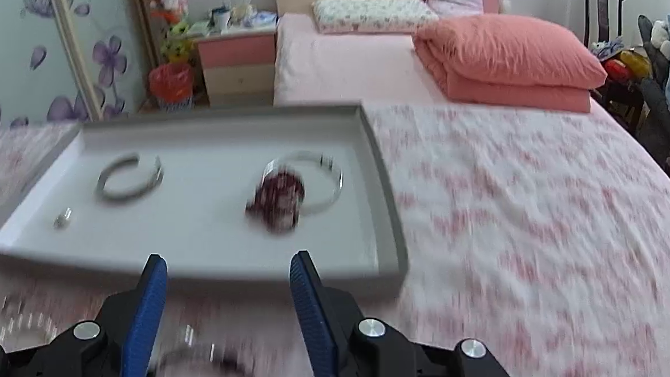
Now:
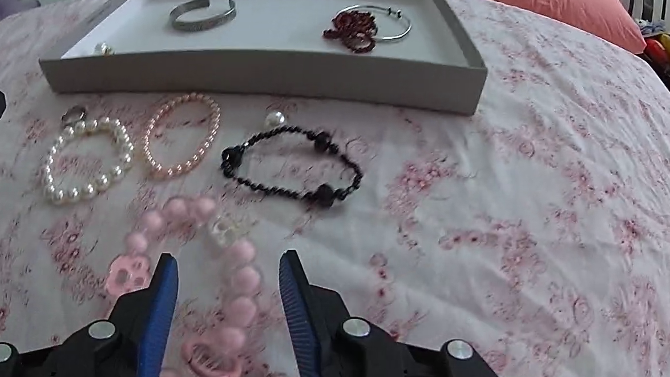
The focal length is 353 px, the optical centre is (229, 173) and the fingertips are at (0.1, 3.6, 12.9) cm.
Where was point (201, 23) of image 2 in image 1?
[127, 192]
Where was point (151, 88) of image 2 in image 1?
[78, 280]
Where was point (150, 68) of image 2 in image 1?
[72, 272]
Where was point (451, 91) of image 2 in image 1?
[369, 289]
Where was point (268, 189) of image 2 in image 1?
out of view
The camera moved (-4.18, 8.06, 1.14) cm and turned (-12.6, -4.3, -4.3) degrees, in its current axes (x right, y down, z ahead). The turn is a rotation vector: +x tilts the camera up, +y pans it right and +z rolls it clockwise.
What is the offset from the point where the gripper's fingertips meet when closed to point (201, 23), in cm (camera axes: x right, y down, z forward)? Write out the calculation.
Match in image 1: (127, 192)
Lens distortion: too large to triangulate
Depth ≈ 29.7 cm
Right of the camera ≈ -2.5 cm
Down from the camera ≈ -13.5 cm
Offset = (right, down, depth) - fingertips = (-2.5, -13.5, 29.7) - (0.1, 3.6, 12.9) = (-2.6, -17.1, 16.8) cm
Is that point where the fingertips would close? no
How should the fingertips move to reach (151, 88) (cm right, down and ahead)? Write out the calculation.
Match in image 1: (78, 280)
Lens distortion: too large to triangulate
Depth ≈ 24.1 cm
Right of the camera ≈ -5.5 cm
Down from the camera ≈ -6.0 cm
Offset = (right, down, depth) - fingertips = (-5.5, -6.0, 24.1) - (0.1, 3.6, 12.9) = (-5.6, -9.6, 11.2) cm
Is that point where the fingertips would close? no
